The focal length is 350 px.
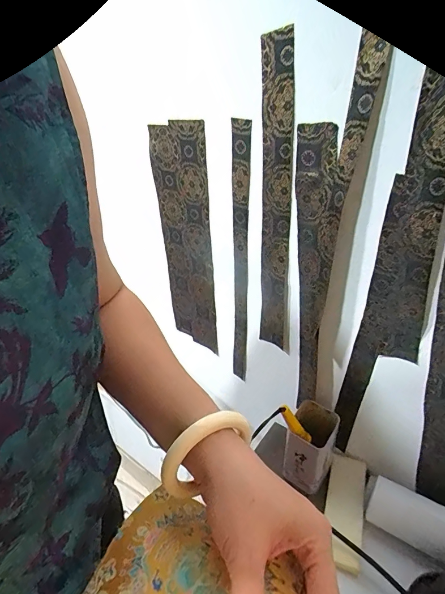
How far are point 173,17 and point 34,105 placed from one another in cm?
37.8

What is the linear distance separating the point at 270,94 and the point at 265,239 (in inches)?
6.84

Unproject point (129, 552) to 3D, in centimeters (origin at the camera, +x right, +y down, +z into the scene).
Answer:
(-6.8, 18.6, 25.4)

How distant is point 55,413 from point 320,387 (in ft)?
1.381

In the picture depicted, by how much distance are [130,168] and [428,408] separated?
0.571 m

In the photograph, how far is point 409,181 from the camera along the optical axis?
0.334 meters

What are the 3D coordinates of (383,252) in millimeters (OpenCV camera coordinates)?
(181, -50, 392)

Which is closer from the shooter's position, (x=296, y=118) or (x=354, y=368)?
(x=296, y=118)

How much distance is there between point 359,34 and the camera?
1.095ft

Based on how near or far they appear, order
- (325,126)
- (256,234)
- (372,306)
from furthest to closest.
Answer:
(256,234)
(372,306)
(325,126)

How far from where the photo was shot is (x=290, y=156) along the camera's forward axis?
1.348ft

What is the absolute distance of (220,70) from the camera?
0.428 metres

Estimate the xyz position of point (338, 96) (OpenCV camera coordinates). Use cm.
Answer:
(11.7, -20.3, 35.3)

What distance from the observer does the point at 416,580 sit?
1.393 ft

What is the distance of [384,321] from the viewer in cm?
42.6

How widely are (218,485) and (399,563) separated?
1.208 ft

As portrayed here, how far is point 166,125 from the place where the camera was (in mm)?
514

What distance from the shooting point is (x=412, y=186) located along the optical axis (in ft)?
1.095

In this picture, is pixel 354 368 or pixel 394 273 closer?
pixel 394 273

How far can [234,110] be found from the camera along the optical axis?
17.11 inches

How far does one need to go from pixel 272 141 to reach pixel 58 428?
0.373m

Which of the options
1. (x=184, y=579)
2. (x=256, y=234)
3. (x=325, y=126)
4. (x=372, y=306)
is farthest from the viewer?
(x=256, y=234)

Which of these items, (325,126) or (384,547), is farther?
(384,547)
